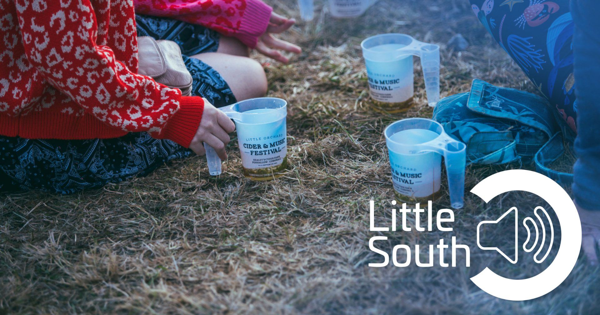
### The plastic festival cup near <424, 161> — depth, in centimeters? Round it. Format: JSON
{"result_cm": 116}

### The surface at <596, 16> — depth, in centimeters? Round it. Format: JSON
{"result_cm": 104}

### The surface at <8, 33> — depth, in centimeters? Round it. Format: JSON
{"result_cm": 117}

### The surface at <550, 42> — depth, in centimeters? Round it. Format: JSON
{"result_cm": 125}

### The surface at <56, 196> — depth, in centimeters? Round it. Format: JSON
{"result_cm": 132}

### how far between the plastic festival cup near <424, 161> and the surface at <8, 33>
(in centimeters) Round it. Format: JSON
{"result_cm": 64}

